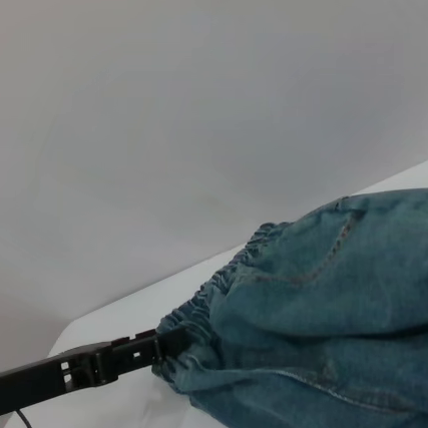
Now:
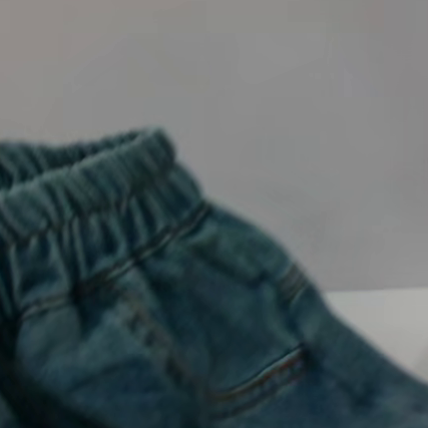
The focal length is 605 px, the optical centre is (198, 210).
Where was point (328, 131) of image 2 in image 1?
[232, 95]
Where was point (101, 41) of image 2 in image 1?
[40, 85]
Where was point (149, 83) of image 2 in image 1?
[89, 105]
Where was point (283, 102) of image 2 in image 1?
[190, 85]
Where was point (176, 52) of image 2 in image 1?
[98, 74]
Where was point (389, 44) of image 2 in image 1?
[243, 17]
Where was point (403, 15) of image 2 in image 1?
out of view
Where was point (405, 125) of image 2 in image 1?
[283, 72]
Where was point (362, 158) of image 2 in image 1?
[266, 107]
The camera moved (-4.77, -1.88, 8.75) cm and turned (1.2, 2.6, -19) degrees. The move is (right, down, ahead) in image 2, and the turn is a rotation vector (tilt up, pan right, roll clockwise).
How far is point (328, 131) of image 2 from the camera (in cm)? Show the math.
Same point in image 1: (232, 95)
Lens distortion: small
With the camera's turn undone = (232, 95) rotated by (-1.2, -2.6, 19) degrees = (238, 121)
Disparity in x = 238 − 328 = -90 px
Pixels from centre = 238 − 198 = 40 px
Depth = (focal length × move right − pixels from centre × move ahead) / disparity = (605 × (-4.77) − 40 × 8.75) / (-90) = (-2885.85 − 350) / (-90) = -3235.85 / (-90) = 36.0 cm
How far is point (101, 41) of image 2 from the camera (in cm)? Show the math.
Same point in image 1: (40, 85)
Lens distortion: small
With the camera's turn undone = (40, 85) rotated by (-1.2, -2.6, 19) degrees = (60, 47)
Disparity in x = 60 − 101 = -41 px
Pixels from centre = 60 − 198 = -138 px
Depth = (focal length × move right − pixels from centre × move ahead) / disparity = (605 × (-4.77) − (-138) × 8.75) / (-41) = (-2885.85 − (-1207.5)) / (-41) = -1678.35 / (-41) = 40.9 cm
